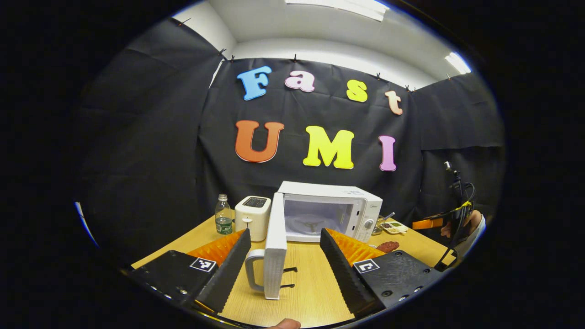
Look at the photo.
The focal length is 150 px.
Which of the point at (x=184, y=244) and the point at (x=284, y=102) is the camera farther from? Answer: the point at (x=284, y=102)
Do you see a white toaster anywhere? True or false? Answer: true
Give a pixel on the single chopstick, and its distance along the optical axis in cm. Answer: I can't find the single chopstick in this picture.
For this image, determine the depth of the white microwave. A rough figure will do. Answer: ~61cm
